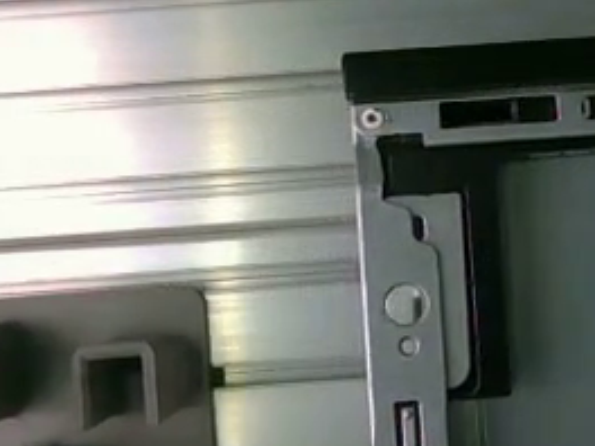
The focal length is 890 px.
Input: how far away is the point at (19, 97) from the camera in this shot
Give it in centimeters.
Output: 38.8 cm.
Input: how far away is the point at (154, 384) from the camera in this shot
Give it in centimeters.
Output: 33.2 cm.
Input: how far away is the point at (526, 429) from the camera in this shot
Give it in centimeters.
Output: 20.4 cm.
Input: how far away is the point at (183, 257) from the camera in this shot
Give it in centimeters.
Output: 37.7 cm.
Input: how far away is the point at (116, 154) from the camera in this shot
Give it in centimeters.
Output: 38.2 cm.
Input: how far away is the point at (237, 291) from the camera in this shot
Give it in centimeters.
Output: 37.4 cm.
